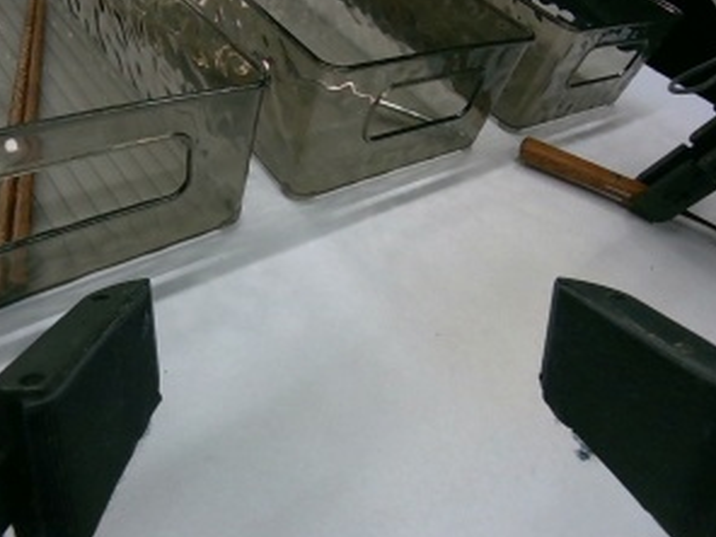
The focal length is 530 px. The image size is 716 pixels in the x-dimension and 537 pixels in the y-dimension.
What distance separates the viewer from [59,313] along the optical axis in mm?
191

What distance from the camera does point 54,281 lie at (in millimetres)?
193

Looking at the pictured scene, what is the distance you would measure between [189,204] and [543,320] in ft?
0.583

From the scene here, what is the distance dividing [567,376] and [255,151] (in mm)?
224

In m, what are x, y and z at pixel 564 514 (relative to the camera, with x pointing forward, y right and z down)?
(0.202, 0.077, 0.092)

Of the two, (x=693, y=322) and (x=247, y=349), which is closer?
(x=247, y=349)

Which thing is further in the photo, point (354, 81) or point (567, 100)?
point (567, 100)

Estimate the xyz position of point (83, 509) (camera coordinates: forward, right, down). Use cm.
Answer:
(6.7, -3.7, 3.2)

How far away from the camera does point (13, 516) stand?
0.204 ft

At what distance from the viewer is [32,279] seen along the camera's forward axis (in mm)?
185

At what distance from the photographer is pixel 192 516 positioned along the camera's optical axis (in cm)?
16.1

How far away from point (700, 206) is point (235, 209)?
33.2 cm

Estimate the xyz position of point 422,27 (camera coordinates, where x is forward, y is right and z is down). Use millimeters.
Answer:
(358, 42, -162)

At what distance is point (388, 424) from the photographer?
20.4 cm

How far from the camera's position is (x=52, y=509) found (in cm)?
6.2

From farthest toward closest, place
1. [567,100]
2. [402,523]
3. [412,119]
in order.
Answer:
[567,100] > [412,119] > [402,523]

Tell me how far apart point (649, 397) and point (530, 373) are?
0.170 meters

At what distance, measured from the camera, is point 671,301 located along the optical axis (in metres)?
0.307

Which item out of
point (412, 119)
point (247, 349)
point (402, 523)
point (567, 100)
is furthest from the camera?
point (567, 100)

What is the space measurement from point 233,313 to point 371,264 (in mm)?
75

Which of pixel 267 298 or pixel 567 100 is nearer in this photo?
pixel 267 298

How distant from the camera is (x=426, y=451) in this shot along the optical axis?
202 millimetres

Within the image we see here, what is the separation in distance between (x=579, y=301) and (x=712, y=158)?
0.285 metres
